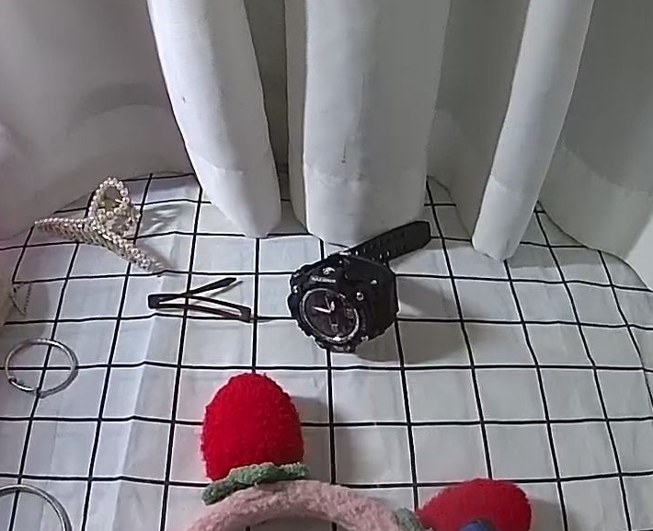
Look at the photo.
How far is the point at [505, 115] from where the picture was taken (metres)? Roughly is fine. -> 0.36 metres.
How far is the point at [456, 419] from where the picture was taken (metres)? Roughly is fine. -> 0.34 metres.
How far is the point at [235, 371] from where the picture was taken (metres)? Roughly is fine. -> 0.35 metres.
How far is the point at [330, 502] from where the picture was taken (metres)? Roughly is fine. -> 0.27 metres.
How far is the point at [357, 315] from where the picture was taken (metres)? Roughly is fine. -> 0.34 metres.
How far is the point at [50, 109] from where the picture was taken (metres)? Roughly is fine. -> 0.39 metres.
